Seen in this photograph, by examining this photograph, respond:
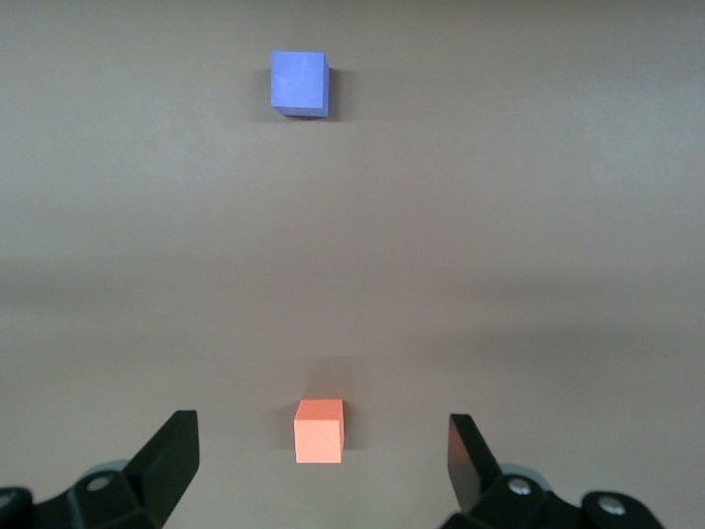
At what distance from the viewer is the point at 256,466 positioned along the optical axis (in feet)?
2.100

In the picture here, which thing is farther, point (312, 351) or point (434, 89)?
point (312, 351)

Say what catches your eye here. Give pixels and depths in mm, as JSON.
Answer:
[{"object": "purple block", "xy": [299, 83], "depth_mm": 477}, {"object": "orange block", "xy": [321, 431], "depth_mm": 562}]

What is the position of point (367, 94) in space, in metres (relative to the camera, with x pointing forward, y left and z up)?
(0.534, -0.015, 0.216)

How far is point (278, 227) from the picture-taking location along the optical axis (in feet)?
1.870

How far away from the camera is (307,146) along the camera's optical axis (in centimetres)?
54.9

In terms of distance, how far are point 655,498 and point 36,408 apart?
3.057ft

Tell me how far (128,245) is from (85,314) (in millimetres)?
125

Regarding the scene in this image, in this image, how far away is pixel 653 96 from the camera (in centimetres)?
52.2

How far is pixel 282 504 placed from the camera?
25.63 inches

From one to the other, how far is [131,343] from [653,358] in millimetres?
736

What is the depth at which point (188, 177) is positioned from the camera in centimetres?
56.2

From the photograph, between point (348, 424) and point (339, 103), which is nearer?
point (339, 103)

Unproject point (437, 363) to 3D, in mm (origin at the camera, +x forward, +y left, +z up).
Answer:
(598, -116, -136)

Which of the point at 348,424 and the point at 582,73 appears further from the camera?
the point at 348,424

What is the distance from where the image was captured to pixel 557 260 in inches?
22.21

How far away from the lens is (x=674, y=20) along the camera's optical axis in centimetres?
50.5

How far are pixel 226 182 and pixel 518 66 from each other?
1.301 ft
